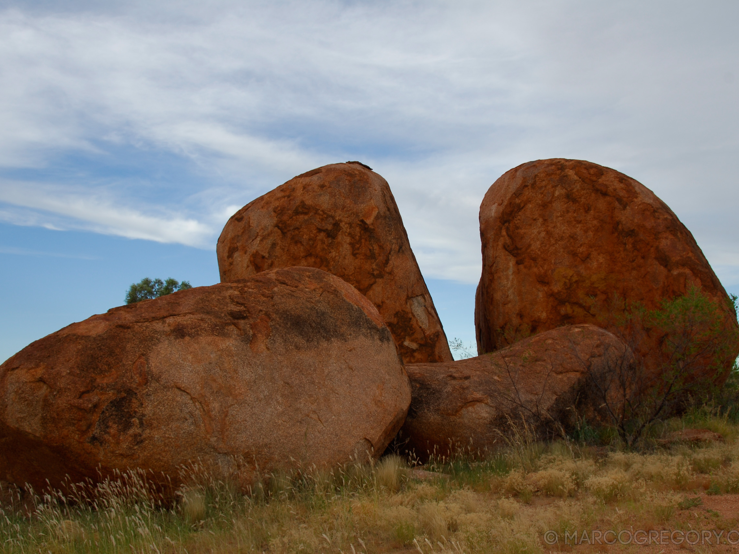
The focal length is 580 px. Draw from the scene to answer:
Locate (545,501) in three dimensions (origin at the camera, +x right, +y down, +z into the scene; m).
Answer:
(1.56, 1.99, 5.13)

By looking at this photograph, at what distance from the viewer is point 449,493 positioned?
530 cm

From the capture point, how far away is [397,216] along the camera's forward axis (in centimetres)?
993

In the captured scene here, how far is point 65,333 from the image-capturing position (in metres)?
5.20

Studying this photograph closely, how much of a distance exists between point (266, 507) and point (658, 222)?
820 cm

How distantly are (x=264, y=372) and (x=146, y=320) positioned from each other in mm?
1187

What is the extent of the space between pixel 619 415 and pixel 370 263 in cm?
415

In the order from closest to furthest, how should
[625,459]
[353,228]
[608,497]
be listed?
1. [608,497]
2. [625,459]
3. [353,228]

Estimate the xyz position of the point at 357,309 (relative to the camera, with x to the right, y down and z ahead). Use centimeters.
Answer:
(-14, 37, 659)

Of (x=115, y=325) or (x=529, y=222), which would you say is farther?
(x=529, y=222)

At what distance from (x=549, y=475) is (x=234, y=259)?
615 centimetres

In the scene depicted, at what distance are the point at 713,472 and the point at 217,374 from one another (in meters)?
4.76

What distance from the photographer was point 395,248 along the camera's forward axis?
31.0 feet

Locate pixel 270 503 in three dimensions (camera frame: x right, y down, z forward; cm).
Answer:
(-85, 194, 495)

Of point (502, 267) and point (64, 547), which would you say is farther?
point (502, 267)

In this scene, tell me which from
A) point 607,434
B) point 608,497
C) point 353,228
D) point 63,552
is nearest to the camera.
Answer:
point 63,552

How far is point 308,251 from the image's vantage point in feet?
29.8

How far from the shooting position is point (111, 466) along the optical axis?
480 centimetres

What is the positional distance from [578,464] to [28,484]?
520cm

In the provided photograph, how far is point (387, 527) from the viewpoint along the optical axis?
14.4 ft

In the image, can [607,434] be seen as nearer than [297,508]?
No

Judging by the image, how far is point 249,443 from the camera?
5.20 metres

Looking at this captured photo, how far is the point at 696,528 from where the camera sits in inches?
166
